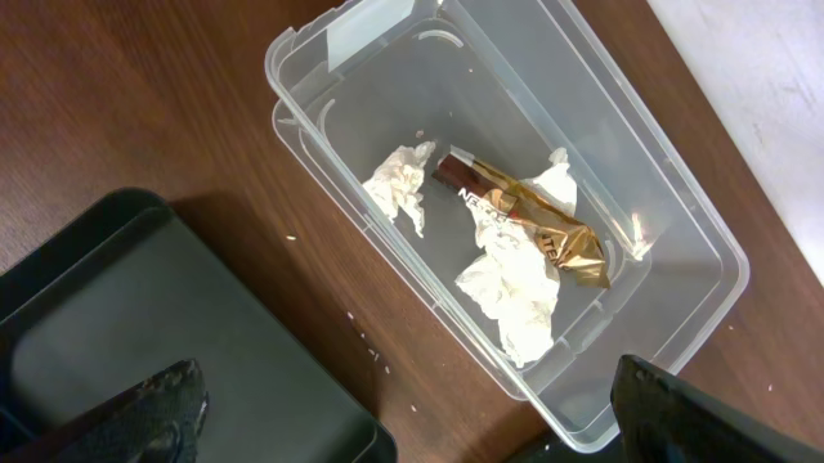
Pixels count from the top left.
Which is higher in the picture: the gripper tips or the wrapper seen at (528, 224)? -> the wrapper seen at (528, 224)
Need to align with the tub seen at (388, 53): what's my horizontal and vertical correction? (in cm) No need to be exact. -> 2 cm to the left and 5 cm up
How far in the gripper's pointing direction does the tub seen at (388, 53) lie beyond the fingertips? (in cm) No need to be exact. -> 31 cm
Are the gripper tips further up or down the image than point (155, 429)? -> up
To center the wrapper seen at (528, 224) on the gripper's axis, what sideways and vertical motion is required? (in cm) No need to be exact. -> 9 cm to the right and 7 cm down
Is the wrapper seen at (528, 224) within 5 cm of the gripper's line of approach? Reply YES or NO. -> NO
